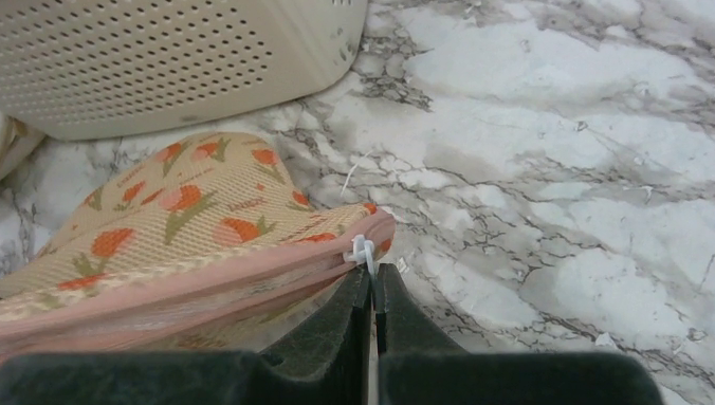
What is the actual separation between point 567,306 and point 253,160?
208 millimetres

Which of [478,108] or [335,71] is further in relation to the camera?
[335,71]

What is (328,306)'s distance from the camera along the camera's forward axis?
0.344 feet

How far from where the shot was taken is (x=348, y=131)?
0.35 meters

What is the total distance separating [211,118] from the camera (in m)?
0.40

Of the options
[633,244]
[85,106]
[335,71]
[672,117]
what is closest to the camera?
[633,244]

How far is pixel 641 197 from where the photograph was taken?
25.0cm

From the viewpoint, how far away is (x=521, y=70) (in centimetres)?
31.6

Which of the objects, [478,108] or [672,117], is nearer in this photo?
[672,117]

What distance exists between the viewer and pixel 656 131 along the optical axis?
0.26 metres

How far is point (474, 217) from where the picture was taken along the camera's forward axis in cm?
28.4

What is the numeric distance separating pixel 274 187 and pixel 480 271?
133 millimetres

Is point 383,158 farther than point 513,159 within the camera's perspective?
Yes

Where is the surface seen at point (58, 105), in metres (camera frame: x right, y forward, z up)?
(-0.245, 0.398, 0.080)

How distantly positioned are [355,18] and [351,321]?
0.32 m

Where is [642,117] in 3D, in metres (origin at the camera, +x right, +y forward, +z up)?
(0.176, 0.269, 0.052)

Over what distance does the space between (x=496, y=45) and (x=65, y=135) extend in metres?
0.40

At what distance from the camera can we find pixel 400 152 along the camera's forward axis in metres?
0.33

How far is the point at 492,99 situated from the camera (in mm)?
315

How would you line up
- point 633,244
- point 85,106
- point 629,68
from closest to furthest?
point 633,244 → point 629,68 → point 85,106

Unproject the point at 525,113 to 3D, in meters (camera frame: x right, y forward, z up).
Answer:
(0.113, 0.301, 0.060)

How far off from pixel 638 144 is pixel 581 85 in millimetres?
56

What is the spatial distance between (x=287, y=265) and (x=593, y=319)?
181 mm
